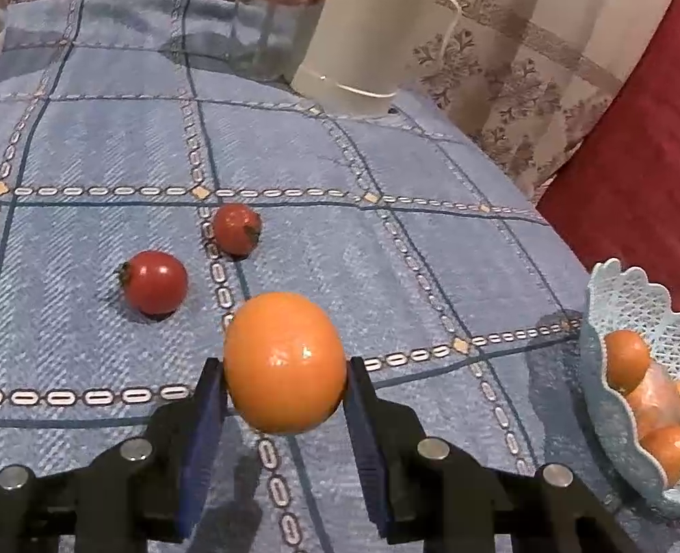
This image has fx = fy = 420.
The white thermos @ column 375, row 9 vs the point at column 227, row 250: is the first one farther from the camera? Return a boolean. true
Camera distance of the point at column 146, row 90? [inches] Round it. Around 12in.
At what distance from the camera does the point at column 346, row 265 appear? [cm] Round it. About 25cm from the camera.
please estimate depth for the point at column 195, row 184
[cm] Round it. The point at column 195, row 184 sits about 25cm away.
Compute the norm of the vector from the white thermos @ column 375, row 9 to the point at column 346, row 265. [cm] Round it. They're about 27cm apart.
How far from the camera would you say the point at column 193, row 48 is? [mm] Close to 405mm.
